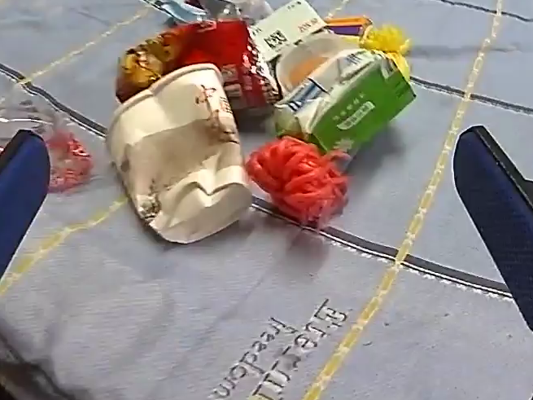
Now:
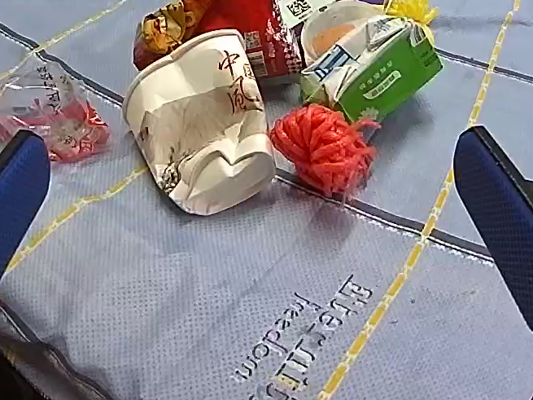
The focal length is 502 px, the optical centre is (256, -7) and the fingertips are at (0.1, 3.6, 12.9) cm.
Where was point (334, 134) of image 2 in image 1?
[306, 165]
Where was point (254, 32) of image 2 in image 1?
[230, 66]
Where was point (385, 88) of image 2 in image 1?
[358, 119]
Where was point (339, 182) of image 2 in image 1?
[314, 210]
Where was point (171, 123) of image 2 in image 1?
[151, 155]
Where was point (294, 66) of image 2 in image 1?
[271, 98]
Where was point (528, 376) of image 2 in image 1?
[501, 395]
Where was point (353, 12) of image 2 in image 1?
[327, 45]
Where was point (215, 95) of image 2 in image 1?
[193, 128]
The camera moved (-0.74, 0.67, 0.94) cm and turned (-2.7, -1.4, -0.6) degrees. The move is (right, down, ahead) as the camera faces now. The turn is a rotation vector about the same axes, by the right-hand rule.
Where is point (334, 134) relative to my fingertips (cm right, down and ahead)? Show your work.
Match in image 1: (306, 165)
Lens distortion: small
Without the rotation = (306, 165) rotated by (2.7, 1.4, 0.6) degrees = (316, 140)
Shift in x = 316 − 334 = -18 px
Pixels from centre = 316 − 256 = 60 px
Depth = (focal length × move right − pixels from centre × move ahead) ÷ shift = (502 × (-0.74) − 60 × 0.94) ÷ (-18) = (-371.48 − 56.4) ÷ (-18) = -427.88 ÷ (-18) = 23.8 cm
Right of the camera ≈ 3.8 cm
Down from the camera ≈ 6.9 cm
From the fingertips = (right, down, depth) − fingertips = (3.8, 6.9, 23.8) − (0.1, 3.6, 12.9) = (3.7, 3.3, 10.9) cm
Between the fingers? no
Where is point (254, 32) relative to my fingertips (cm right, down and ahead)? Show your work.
Match in image 1: (230, 66)
Lens distortion: small
Without the rotation = (230, 66) rotated by (2.7, 1.4, 0.6) degrees = (242, 42)
Shift in x = 242 − 254 = -12 px
Pixels from centre = 242 − 256 = -14 px
Depth = (focal length × move right − pixels from centre × move ahead) ÷ shift = (502 × (-0.74) − (-14) × 0.94) ÷ (-12) = (-371.48 − (-13.16)) ÷ (-12) = -358.32 ÷ (-12) = 29.9 cm
Right of the camera = (x − centre x) × depth ÷ focal length = (254 − 256) × 29.9 ÷ 502 = -0.1 cm
Down from the camera = (y − centre y) × depth ÷ focal length = (32 − (-7)) × 29.9 ÷ 502 = 2.3 cm
From the fingertips = (right, down, depth) − fingertips = (-0.1, 2.3, 29.9) − (0.1, 3.6, 12.9) = (-0.2, -1.3, 17.0) cm
Between the fingers? no
